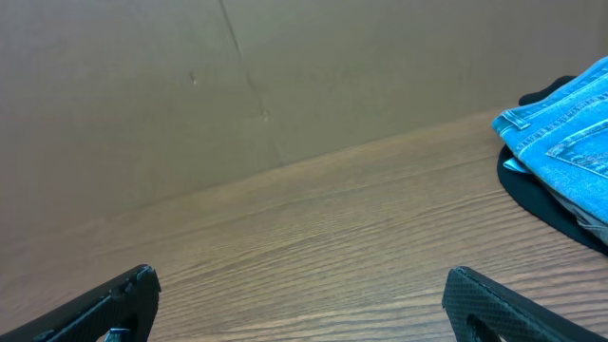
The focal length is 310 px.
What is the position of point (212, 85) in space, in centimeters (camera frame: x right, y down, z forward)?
(-16.6, -15.6, 57.3)

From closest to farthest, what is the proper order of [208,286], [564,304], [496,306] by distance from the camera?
1. [496,306]
2. [564,304]
3. [208,286]

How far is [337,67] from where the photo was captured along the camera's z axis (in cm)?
55.6

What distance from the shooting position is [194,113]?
1.959ft

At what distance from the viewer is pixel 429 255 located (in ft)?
1.060

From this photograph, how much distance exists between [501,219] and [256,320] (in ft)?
0.937

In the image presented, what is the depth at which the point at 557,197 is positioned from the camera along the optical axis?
307 millimetres

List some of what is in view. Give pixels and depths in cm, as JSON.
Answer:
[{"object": "jeans", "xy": [565, 123], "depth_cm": 35.2}, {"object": "black cloth", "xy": [532, 185], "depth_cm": 34.9}]

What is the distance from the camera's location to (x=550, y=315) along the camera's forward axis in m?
0.062

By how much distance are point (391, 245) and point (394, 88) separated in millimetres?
328

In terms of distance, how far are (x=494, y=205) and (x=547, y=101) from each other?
0.536 feet

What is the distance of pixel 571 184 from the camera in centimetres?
29.5

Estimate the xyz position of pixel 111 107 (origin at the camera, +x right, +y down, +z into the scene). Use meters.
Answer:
(-0.367, -0.119, 0.592)

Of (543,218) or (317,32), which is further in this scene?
(317,32)

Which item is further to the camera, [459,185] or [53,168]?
[53,168]

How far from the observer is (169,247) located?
0.503 meters

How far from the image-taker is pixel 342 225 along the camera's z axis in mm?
415

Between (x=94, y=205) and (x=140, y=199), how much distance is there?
114mm
